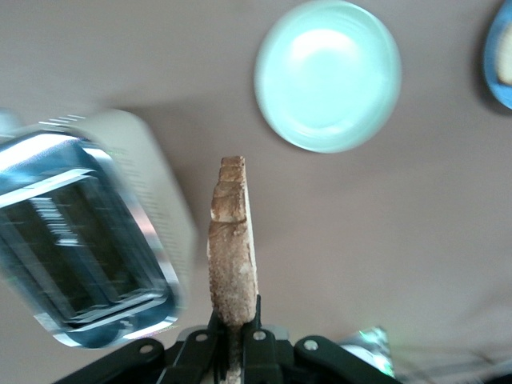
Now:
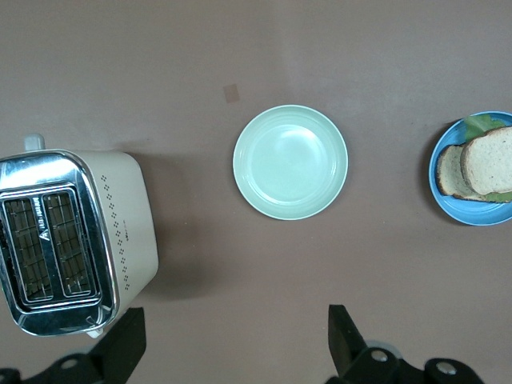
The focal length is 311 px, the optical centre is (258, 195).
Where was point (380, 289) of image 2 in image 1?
[432, 202]
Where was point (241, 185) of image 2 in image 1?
[272, 120]
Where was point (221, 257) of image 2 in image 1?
[260, 207]
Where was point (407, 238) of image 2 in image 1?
[458, 142]
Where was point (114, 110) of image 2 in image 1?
[85, 52]
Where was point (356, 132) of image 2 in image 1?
[398, 26]
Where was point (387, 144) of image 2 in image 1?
[435, 34]
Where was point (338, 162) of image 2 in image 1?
[382, 69]
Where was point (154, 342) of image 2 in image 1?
[206, 308]
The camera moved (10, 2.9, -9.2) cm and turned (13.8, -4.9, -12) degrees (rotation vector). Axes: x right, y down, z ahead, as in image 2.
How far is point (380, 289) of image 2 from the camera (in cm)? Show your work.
Same point in image 1: (432, 202)
Lens distortion: small
Corrected for the turn = (432, 202) rotated by (-13.8, 4.9, 12) degrees = (465, 325)
Shift in x = 465 - 380 = 85 px
Pixels from centre = 465 - 258 = 207 px
Depth = (focal length × move right - pixels from centre × move ahead) / shift = (311 × 10 - 207 × (-9.2)) / 85 = (3110 - (-1904.4)) / 85 = 5014.4 / 85 = 59.0 cm
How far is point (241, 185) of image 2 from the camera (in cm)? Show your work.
Same point in image 1: (272, 120)
Lens distortion: small
Corrected for the turn = (272, 120) rotated by (-13.8, 4.9, 12) degrees = (305, 203)
Shift in x = 305 - 241 = 64 px
Pixels from centre = 305 - 258 = 47 px
Depth = (focal length × move right - pixels from centre × move ahead) / shift = (311 × 10 - 47 × (-9.2)) / 64 = (3110 - (-432.4)) / 64 = 3542.4 / 64 = 55.4 cm
